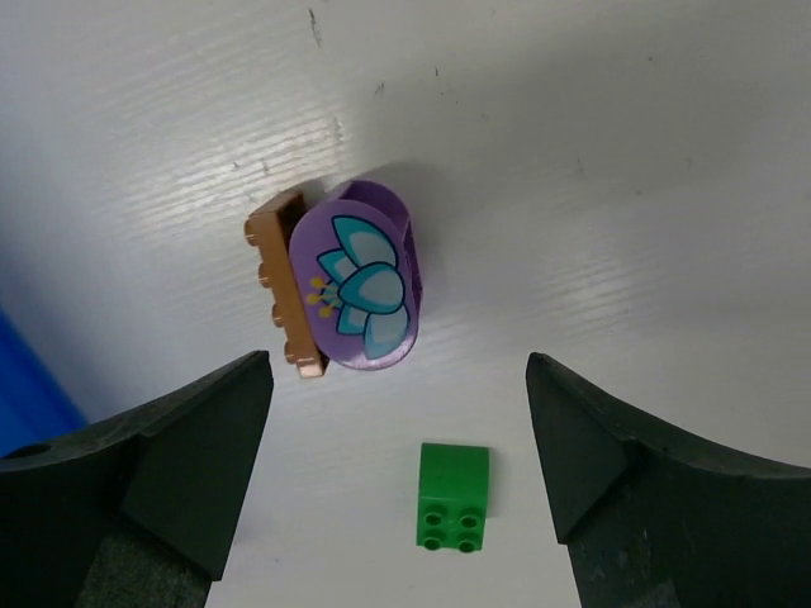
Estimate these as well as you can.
Where in the image do you see a green brick, and how far from the camera (in mm)? (Use "NOT_FOUND" if it's out of view.)
=> (455, 498), 222 mm
Locate a brown brick and estimate the distance from the camera (mm). (Use "NOT_FOUND" if it's out of view.)
=> (285, 285), 170 mm
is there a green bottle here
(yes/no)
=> No.
